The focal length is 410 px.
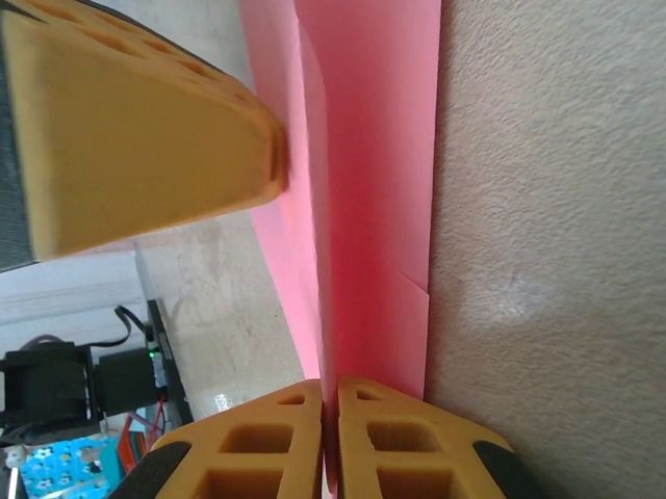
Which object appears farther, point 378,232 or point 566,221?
point 378,232

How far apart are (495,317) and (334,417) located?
0.038 meters

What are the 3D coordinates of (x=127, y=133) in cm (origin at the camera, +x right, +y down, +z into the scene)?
(-3.0, -1.7, 6.1)

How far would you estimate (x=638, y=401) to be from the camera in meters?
0.049

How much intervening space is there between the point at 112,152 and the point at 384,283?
0.057 m

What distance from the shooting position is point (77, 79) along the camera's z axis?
0.056 meters

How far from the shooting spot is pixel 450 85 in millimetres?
68

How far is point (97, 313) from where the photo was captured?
0.716 meters

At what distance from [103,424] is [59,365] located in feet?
0.237

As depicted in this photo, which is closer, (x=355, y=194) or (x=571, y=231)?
(x=571, y=231)

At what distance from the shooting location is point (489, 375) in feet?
0.223

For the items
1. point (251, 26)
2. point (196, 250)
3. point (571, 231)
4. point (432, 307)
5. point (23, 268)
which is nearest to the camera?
point (571, 231)

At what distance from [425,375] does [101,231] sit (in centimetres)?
6.5

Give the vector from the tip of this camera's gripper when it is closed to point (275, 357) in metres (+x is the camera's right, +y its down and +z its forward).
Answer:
(-0.022, 0.008, 0.063)

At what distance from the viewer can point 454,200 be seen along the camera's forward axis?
7.0 centimetres

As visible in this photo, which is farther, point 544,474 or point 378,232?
point 378,232

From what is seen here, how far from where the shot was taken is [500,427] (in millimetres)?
67

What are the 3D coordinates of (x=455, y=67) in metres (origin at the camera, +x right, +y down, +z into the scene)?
(0.020, -0.029, 0.067)

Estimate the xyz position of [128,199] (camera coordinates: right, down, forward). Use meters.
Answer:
(-0.032, -0.008, 0.065)

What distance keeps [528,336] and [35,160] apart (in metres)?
0.076

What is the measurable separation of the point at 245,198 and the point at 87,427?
41.0 centimetres

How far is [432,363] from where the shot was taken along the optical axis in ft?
0.262

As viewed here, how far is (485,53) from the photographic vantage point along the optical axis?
2.41 inches

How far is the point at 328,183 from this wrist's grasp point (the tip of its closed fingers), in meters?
0.051

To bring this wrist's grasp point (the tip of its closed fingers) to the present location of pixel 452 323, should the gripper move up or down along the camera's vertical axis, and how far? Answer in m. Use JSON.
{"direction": "up", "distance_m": 0.020}

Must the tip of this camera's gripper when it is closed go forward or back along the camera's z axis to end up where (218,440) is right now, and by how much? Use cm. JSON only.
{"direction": "back", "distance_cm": 3.0}

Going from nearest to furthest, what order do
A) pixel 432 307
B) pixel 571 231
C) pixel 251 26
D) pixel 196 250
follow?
1. pixel 571 231
2. pixel 432 307
3. pixel 251 26
4. pixel 196 250
